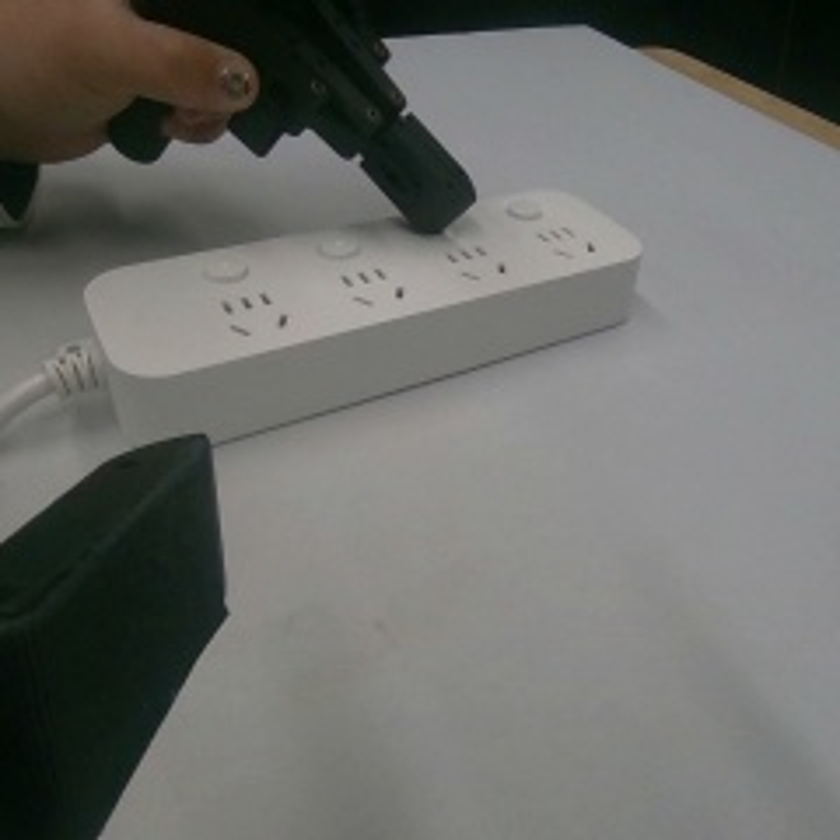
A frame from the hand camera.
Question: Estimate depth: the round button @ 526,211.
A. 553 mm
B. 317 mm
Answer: B

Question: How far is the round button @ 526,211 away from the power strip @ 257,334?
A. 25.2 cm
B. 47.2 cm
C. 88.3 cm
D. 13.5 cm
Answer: D

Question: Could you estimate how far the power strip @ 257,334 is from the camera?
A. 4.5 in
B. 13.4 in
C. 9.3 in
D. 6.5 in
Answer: C

